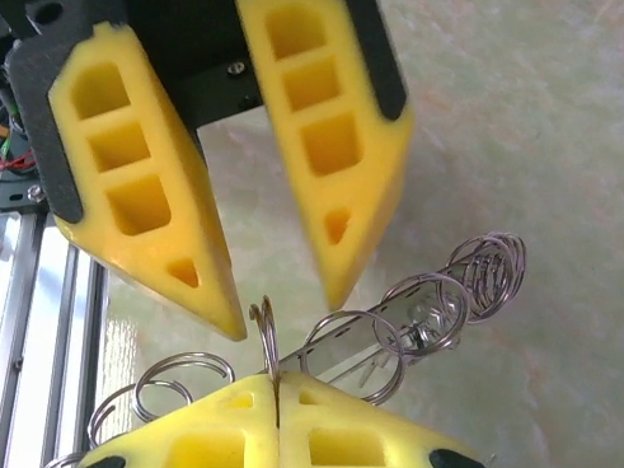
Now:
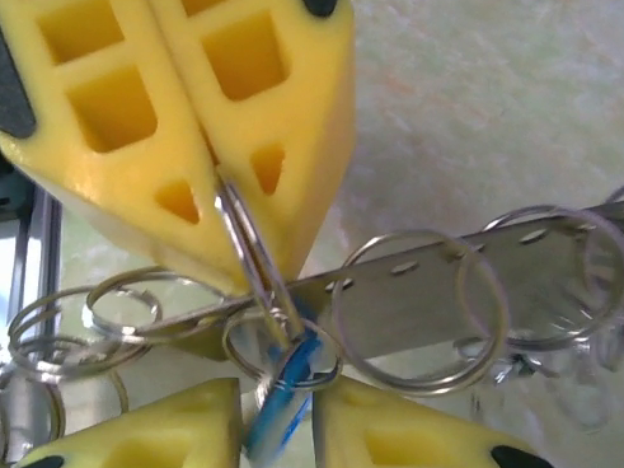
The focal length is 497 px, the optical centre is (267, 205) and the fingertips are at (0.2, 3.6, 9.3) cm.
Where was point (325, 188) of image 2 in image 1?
[374, 239]
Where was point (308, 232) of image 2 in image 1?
[356, 271]
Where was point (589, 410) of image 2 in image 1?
[593, 430]
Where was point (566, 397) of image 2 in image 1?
[574, 418]
